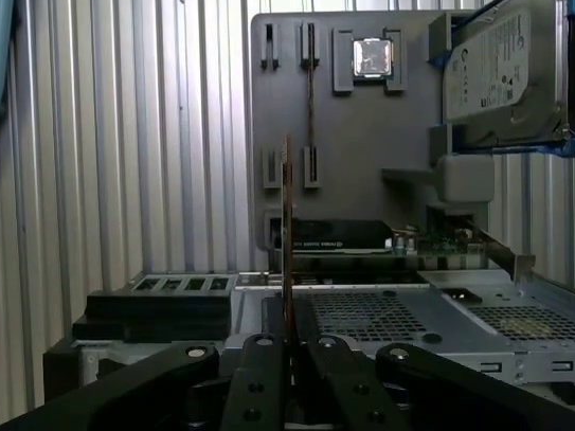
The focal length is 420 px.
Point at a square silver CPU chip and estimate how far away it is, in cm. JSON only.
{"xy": [373, 52], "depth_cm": 36.3}
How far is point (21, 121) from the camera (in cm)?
38.9
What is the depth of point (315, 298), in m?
0.32
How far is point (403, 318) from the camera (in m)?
0.27
